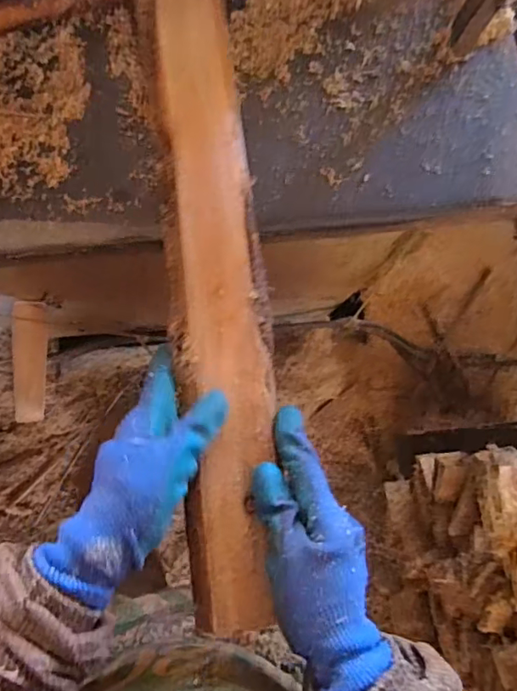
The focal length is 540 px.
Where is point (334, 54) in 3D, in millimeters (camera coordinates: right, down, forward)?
(66, -258, 497)

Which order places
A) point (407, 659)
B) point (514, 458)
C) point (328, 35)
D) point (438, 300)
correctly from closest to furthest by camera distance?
point (407, 659)
point (328, 35)
point (514, 458)
point (438, 300)

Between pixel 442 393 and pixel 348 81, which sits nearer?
pixel 348 81

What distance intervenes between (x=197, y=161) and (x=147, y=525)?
0.919ft

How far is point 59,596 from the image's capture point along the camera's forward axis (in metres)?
0.305

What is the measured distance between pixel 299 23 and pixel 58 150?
24.4 cm

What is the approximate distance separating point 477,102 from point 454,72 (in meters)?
0.034

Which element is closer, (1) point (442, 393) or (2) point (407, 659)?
(2) point (407, 659)

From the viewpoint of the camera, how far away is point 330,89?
490 mm

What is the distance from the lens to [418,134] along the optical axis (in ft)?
1.622

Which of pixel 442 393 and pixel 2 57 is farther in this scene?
pixel 442 393

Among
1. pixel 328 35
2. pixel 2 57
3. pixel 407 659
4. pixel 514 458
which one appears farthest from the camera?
pixel 514 458

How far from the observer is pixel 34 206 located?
0.437 meters

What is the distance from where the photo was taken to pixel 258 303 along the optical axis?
0.418 metres

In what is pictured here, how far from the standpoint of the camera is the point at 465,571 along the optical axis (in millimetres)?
850

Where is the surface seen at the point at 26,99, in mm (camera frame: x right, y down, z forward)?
(-200, -211, 450)

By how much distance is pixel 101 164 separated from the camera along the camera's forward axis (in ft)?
1.483

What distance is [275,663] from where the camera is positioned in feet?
1.447

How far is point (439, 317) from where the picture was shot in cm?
138.3

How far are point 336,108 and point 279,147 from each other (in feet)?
0.208

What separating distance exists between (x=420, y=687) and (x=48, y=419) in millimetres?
1041

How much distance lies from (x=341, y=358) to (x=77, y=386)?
24.53 inches

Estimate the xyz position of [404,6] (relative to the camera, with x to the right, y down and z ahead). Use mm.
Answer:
(130, -307, 515)
